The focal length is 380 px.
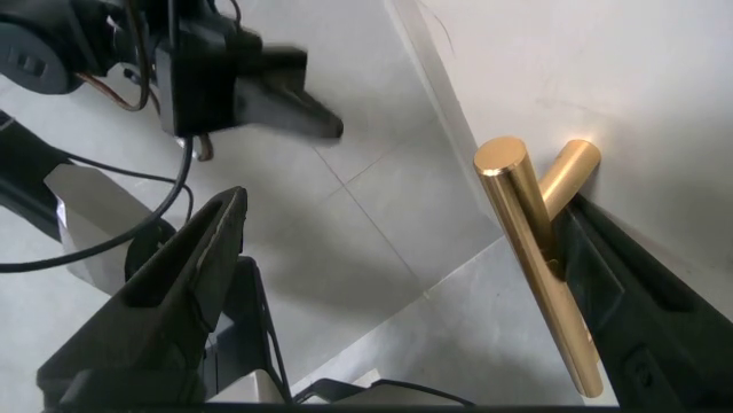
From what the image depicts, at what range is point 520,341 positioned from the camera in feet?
2.421

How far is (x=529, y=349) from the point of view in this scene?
719 mm

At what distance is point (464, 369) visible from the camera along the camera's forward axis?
0.770 metres

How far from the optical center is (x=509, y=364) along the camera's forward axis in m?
0.725

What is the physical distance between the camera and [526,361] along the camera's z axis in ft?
2.329

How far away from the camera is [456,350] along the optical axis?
31.72 inches

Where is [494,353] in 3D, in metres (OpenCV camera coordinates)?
(0.259, 0.299, 0.753)

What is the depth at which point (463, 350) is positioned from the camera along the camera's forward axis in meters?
0.797

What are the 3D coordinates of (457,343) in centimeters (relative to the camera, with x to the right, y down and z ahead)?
(19.9, 29.9, 81.3)

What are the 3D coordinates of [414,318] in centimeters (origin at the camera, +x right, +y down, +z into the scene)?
(11.7, 27.5, 91.7)

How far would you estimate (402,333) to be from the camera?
0.911 m

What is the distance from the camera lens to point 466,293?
87.2cm
